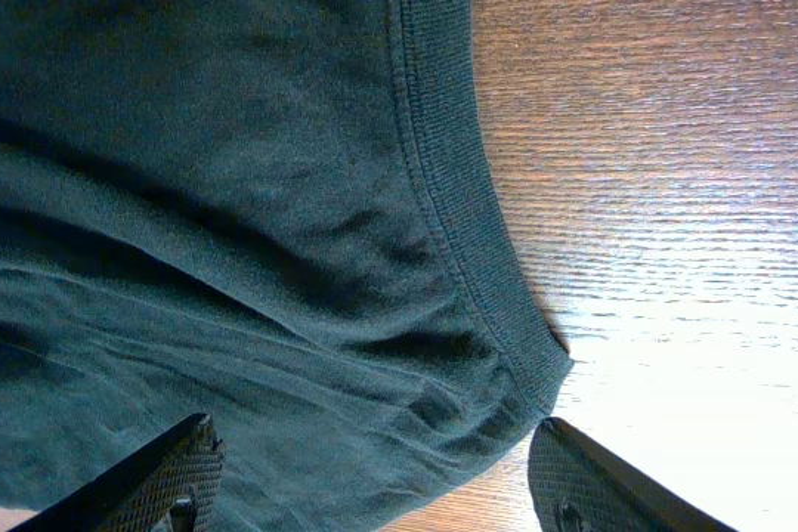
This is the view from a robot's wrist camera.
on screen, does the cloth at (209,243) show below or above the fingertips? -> above
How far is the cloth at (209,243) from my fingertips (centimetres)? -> 11.0
